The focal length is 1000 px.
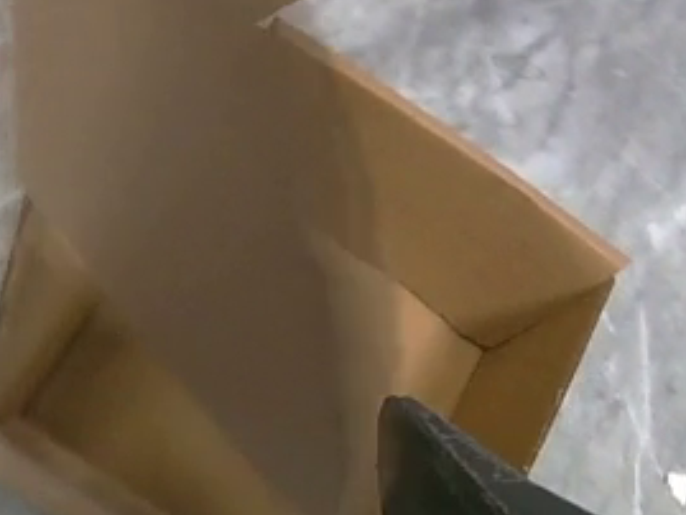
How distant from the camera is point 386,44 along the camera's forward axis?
0.316 meters

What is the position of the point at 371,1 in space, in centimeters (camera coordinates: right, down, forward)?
(0.8, -8.0, 31.9)

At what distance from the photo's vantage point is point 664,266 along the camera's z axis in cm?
33.5

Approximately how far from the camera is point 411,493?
0.130 m

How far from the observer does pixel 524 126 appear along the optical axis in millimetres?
329

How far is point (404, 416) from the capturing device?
138 millimetres

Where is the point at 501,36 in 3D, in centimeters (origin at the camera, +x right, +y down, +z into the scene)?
(5.0, -7.1, 33.7)

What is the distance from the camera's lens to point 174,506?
9.50 inches

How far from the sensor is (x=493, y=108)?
0.326 m

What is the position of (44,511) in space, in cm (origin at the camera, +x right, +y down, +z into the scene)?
(-7.1, 6.1, 23.0)

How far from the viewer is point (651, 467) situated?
1.014 feet

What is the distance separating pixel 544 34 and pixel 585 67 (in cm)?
1.8

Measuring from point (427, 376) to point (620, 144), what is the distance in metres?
0.117

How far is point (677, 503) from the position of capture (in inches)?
12.17

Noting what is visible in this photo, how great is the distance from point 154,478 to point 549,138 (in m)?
0.170
